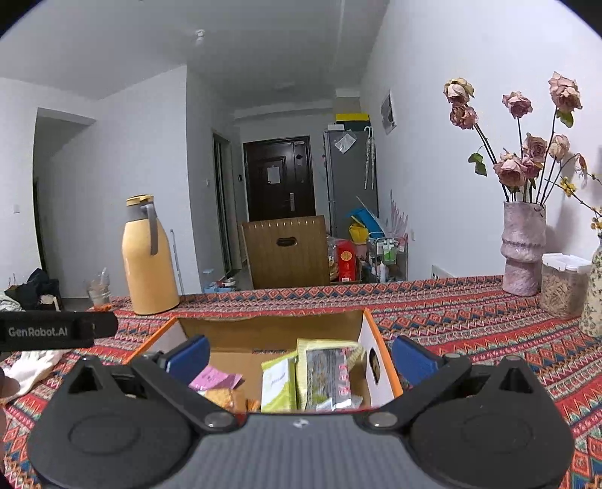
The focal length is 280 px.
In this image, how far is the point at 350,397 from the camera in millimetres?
272

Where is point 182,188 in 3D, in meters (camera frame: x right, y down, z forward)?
(-1.250, -0.869, 2.645)

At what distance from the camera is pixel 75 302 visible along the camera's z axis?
2.974 meters

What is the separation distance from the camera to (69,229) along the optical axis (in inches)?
107.87

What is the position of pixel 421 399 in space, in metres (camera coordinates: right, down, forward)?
(0.031, 0.033, 0.062)

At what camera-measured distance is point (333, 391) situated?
29.1 cm

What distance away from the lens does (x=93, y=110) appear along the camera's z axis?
2324mm

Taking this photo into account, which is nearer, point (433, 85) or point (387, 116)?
point (433, 85)

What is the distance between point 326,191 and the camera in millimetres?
4794

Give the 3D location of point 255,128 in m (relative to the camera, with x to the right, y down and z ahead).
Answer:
(-0.825, -2.532, 4.468)

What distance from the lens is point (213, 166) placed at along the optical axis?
3.338 m

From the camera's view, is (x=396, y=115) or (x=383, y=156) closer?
(x=396, y=115)

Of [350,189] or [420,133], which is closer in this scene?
[420,133]

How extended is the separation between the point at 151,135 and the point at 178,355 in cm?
324.9

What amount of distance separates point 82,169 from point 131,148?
2.826 feet

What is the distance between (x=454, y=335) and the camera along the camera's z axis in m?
0.442

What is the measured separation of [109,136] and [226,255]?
2325 mm

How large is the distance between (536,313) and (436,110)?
1219 mm

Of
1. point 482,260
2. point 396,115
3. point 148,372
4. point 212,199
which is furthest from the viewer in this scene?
point 212,199

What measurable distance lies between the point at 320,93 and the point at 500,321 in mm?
4300

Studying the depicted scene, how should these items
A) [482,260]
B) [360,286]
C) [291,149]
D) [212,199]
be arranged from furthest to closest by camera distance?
1. [291,149]
2. [212,199]
3. [482,260]
4. [360,286]

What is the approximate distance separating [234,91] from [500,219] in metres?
3.908

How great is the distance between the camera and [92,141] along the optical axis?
247.3cm
